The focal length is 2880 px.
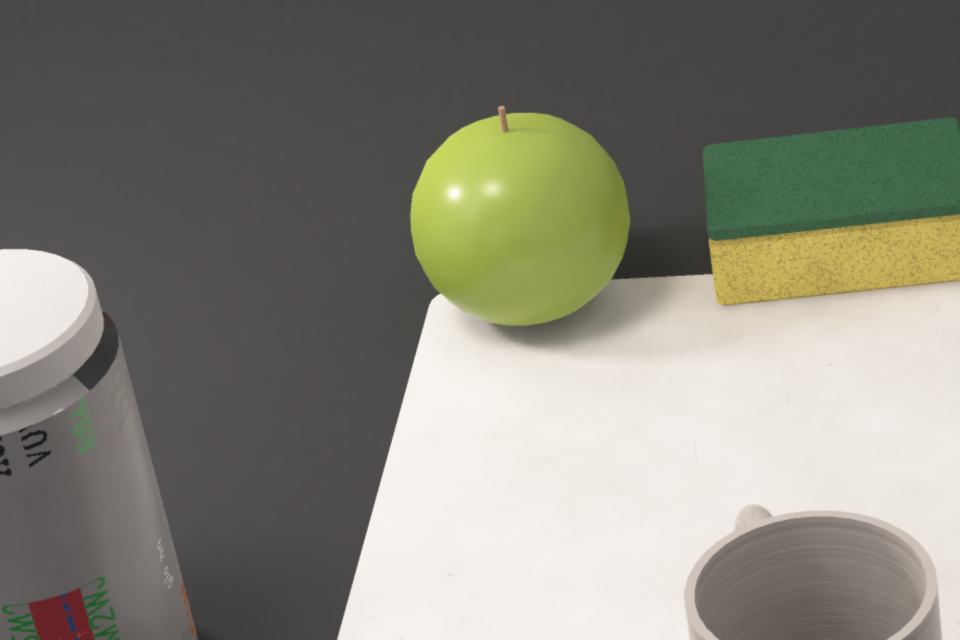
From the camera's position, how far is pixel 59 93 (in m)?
1.349

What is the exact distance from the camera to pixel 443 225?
3.541 ft

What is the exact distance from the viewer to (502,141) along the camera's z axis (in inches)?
42.62

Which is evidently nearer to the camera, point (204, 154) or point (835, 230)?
point (835, 230)

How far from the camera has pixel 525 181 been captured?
42.11 inches

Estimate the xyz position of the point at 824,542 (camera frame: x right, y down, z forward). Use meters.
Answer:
(0.103, 0.067, 0.862)

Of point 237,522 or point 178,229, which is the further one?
point 178,229

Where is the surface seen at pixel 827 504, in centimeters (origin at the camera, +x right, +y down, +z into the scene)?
(12.0, 6.4, 99.3)

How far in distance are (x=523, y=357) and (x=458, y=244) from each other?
0.177 feet

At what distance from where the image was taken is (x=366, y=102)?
1.295 meters

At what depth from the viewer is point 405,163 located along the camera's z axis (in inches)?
48.92

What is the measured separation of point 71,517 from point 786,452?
0.268 m

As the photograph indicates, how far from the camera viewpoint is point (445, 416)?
1073mm

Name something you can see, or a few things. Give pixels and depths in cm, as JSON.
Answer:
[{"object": "sponge", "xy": [834, 211], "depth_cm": 108.4}]

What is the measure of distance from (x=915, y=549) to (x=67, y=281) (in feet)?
0.905

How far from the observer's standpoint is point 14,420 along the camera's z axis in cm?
87.4
